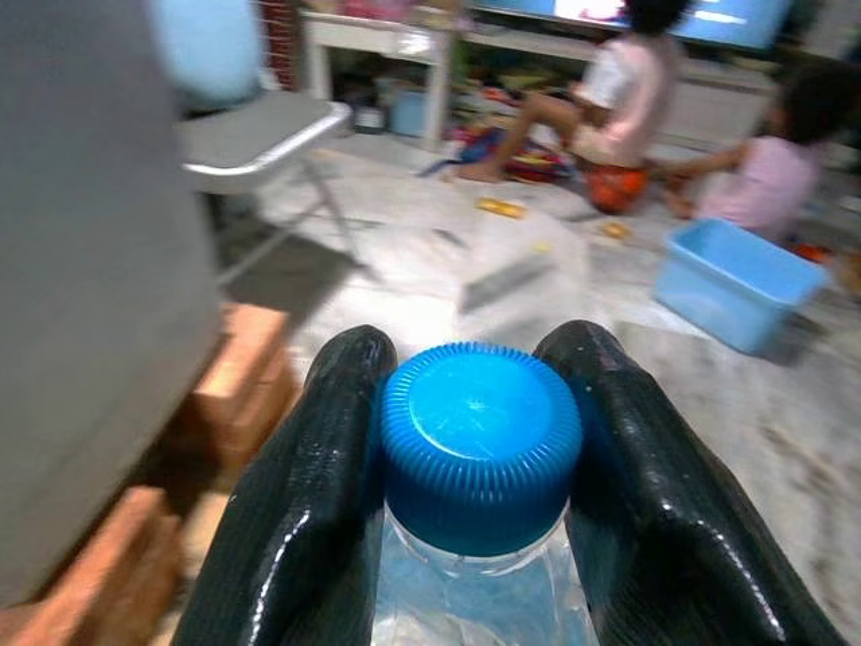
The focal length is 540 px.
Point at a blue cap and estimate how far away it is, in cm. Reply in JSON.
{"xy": [482, 436], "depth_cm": 7.0}
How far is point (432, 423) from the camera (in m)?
0.072
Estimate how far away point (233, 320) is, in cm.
91.3
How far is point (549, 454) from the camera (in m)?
0.068
